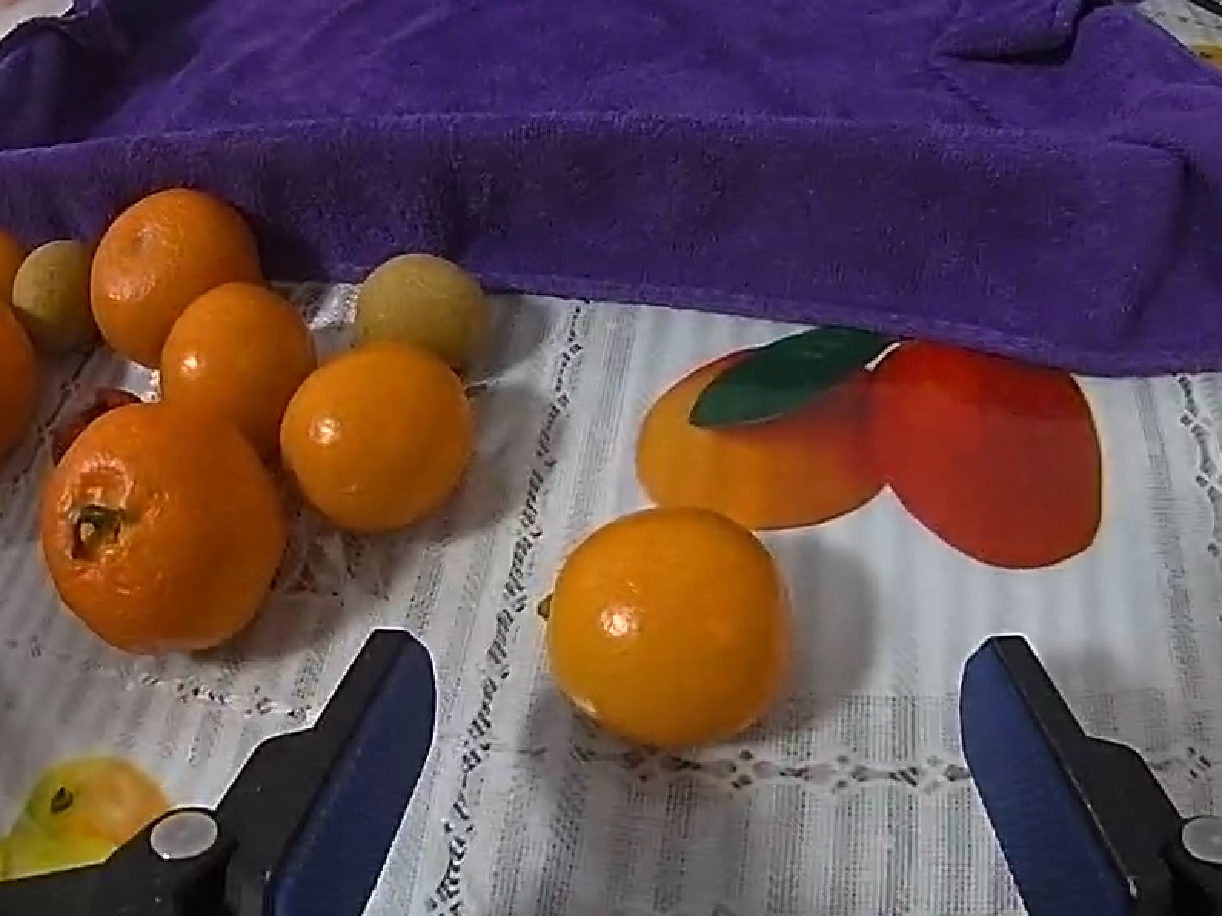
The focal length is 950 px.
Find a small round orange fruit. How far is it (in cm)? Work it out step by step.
Pixel: (380, 417)
Edges: (333, 358), (427, 513)
Apparent size = √((427 - 333)² + (513 - 358)²) = 181 px
Physical size ≈ 3.0 cm
Distance from the camera = focal length · physical size / apparent size = 950 · 3.0 / 181 = 15.7 cm
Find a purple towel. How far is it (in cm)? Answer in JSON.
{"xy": [755, 69], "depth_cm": 23.6}
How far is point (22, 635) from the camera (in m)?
0.148
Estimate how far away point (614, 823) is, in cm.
12.6
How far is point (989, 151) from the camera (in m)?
0.161
